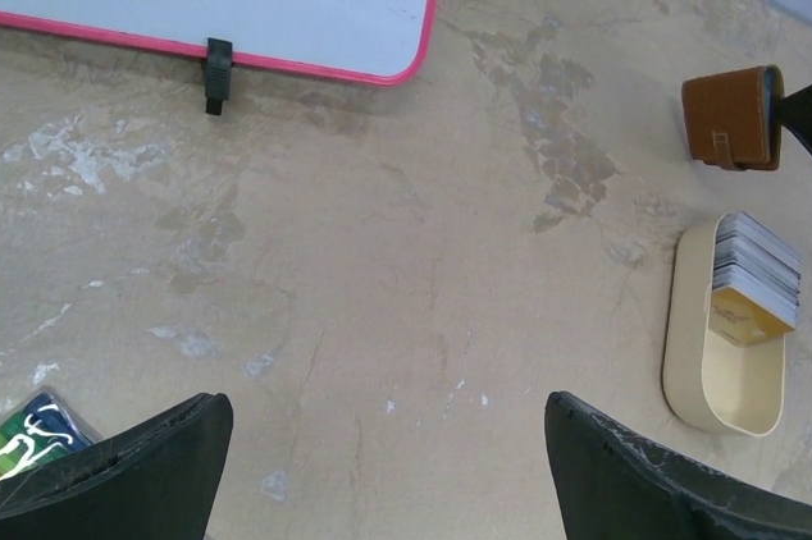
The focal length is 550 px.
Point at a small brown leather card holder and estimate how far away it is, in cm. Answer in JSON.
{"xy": [728, 101], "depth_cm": 43.2}
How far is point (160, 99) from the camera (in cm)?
32.3
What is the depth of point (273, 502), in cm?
31.2
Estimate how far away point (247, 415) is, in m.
0.31
